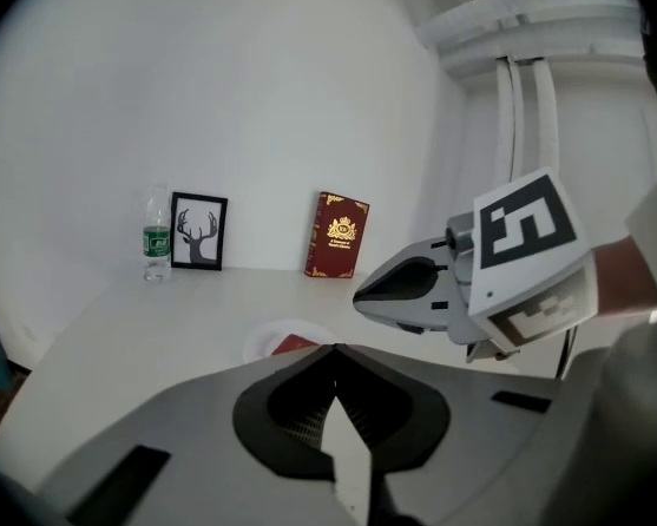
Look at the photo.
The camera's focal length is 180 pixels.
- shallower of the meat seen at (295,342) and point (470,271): point (470,271)
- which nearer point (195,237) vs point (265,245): point (195,237)
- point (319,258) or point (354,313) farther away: point (319,258)
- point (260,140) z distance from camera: 0.423 meters
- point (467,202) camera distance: 0.789 meters
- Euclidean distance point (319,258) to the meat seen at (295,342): 0.355 meters
